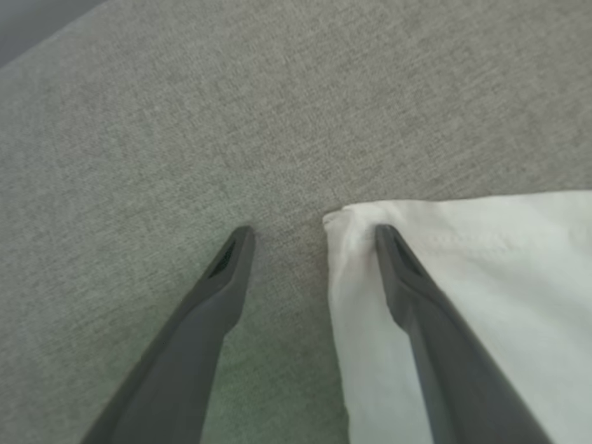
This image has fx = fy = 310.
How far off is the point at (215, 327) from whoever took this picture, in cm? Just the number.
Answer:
7.7
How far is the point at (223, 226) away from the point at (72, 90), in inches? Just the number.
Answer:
2.9
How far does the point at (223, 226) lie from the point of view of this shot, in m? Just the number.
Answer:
0.099
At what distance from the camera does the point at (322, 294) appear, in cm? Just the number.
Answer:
9.7
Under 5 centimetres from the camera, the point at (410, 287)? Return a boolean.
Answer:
false
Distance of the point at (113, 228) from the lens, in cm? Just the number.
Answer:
10.2
